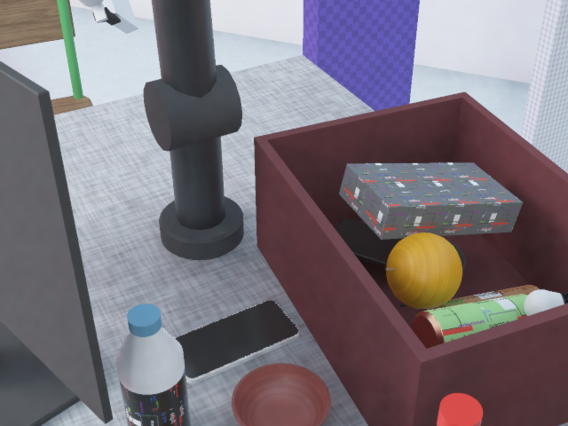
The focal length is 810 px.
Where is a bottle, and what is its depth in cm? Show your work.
Location: (152, 372)
Endpoints: (117, 370), (184, 362)
Apparent span = sqrt((184 - 117)^2 + (370 - 362)^2) = 67 px
Real span ≈ 6.1 cm
Depth = focal length * real span / apparent span = 810 * 6.1 / 67 = 73.7 cm
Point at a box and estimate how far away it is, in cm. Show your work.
Location: (428, 199)
Endpoints: (346, 201), (519, 200)
Apparent span = sqrt((519 - 346)^2 + (201 - 200)^2) = 173 px
Real span ≈ 19.7 cm
Depth = focal length * real span / apparent span = 810 * 19.7 / 173 = 92.2 cm
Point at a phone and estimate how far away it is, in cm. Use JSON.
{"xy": [235, 340], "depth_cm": 93.8}
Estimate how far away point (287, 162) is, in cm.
101.5
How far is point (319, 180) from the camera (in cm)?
105.2
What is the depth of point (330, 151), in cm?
103.2
